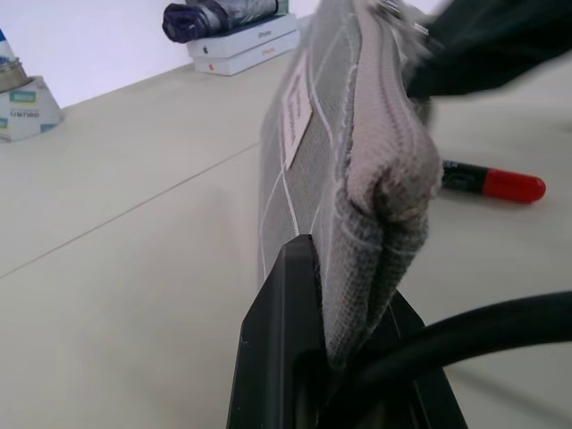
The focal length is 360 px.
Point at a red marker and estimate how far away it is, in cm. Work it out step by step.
Pixel: (492, 181)
Edges: (490, 197), (496, 169)
Size in the image = sqrt((496 - 490)^2 + (197 - 169)^2) = 29 px
Real size: about 1.8 cm
Depth = focal length * real size / size in the image = 360 * 1.8 / 29 = 22.3 cm
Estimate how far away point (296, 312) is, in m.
0.062
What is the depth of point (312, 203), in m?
0.113
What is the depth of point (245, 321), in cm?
6.7
